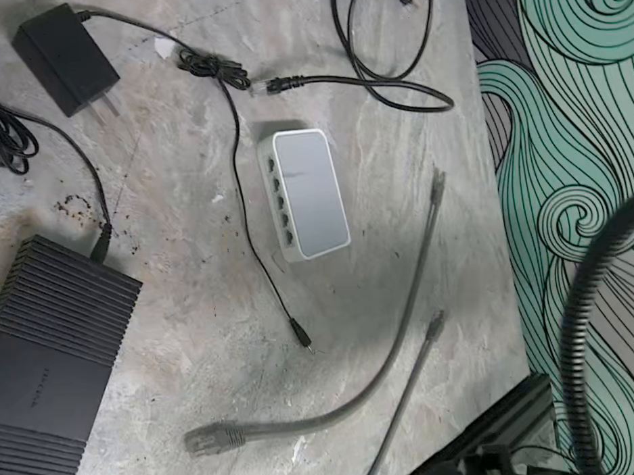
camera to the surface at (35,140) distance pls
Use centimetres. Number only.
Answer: 25.6
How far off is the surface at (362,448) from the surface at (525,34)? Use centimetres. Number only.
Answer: 66.2
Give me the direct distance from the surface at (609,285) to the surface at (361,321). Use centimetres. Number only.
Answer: 47.4
